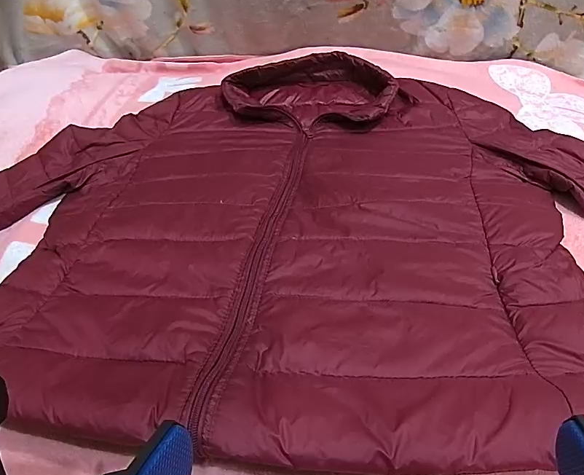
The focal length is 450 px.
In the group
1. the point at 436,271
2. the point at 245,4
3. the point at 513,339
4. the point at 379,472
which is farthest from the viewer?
the point at 245,4

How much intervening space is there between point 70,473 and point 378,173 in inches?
14.58

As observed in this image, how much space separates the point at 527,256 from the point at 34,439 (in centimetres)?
37.7

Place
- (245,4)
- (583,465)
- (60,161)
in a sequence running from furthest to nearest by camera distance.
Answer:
(245,4)
(60,161)
(583,465)

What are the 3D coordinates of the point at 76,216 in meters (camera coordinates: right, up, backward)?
(-0.225, 0.028, -0.431)

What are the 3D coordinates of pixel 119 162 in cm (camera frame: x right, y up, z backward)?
(-21.4, 9.6, -52.6)

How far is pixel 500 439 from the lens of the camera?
18.2cm

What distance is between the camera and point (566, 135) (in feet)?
1.592

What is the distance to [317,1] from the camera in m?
0.677

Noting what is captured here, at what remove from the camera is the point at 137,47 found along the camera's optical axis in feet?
2.533

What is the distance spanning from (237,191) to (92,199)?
0.166 meters

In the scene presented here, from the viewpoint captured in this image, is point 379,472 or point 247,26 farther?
point 247,26

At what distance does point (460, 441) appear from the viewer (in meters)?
0.186

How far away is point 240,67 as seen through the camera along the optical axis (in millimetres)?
758

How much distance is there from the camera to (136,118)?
62.0cm

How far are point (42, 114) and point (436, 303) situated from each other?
64.6 cm

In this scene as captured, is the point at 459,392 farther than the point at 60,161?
No

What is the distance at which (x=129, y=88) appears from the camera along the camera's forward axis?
71.2 cm

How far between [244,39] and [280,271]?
0.579 meters

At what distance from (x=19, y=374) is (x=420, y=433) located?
25.0 cm

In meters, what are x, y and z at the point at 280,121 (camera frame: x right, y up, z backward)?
(-0.018, 0.149, -0.570)

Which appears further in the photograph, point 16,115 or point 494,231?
point 16,115

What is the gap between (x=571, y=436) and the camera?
84mm
